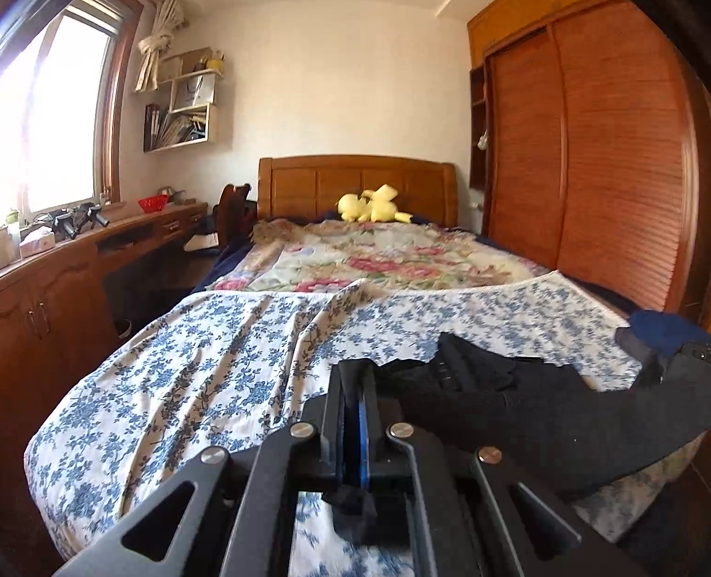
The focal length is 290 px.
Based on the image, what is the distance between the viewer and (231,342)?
1.797 feet

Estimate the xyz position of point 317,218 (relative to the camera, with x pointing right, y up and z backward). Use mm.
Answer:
(-243, 449, -1782)

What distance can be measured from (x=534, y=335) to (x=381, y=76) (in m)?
2.078

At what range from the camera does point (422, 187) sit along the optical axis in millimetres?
1980

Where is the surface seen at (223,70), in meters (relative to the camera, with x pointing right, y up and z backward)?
(-0.994, 1.688, -1.538)

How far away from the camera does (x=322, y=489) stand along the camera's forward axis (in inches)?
2.53

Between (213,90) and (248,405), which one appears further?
(213,90)

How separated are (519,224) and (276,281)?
1.364m

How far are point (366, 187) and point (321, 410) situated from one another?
78.17 inches

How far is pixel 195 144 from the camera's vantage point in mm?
1721

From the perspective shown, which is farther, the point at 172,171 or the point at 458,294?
the point at 172,171

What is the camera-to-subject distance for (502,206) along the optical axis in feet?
5.302

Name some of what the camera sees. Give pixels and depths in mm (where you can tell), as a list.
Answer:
- blue-flowered sheet [205,376]: 443 mm
- pink floral quilt [377,260]: 1267 mm
- wooden desk [74,269]
- slatted wardrobe [610,176]
- yellow plush toy [372,206]: 1807 mm
- large black garment [531,409]

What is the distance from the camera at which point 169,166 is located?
1747 millimetres

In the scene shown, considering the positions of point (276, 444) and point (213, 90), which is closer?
point (276, 444)

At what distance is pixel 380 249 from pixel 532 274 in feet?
2.536

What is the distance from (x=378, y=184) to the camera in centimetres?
193.8

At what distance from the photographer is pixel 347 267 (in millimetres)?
1115
